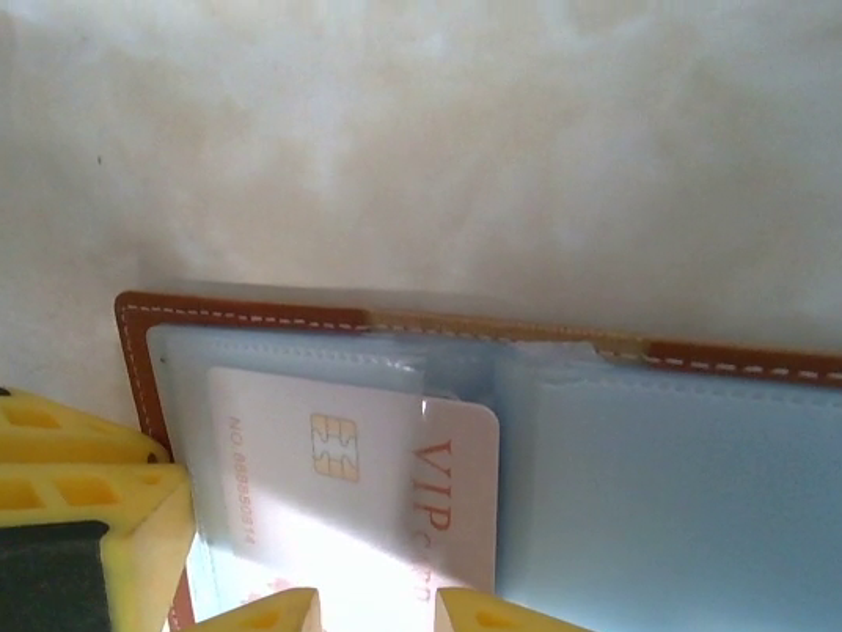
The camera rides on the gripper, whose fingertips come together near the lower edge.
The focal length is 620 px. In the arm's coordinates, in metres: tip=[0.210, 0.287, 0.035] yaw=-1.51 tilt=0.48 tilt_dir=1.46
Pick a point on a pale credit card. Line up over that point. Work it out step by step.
Pale credit card: at (362, 488)
Going straight down, the gripper lands at: (416, 563)
Error right in the image ≈ -0.010 m
Error up in the image ≈ 0.012 m
Image right, in the arm's axes = (cos(yaw), sin(yaw)) = (cos(-1.51), sin(-1.51)) = (0.061, -0.998)
Image up, in the arm's axes = (-sin(yaw), cos(yaw)) = (0.998, 0.061)
Move = error right × image right + error up × image up = -0.010 × (0.061, -0.998) + 0.012 × (0.998, 0.061) = (0.011, 0.011) m
Goal = tip + move = (0.210, 0.287) + (0.011, 0.011) = (0.221, 0.298) m
Distance to move = √(0.011² + 0.011²) = 0.016 m
Already lined up (within 0.02 m)? 0.016 < 0.02, so yes
